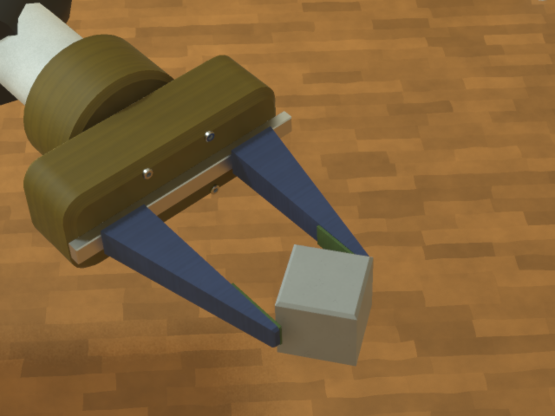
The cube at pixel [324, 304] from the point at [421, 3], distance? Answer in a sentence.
The straight-line distance between the cube at pixel [324, 304] and the point at [421, 3] is 5.1 feet.
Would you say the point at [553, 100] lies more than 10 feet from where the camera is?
No
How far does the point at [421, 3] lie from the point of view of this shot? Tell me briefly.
The depth at the point at [421, 3] is 6.7 feet.
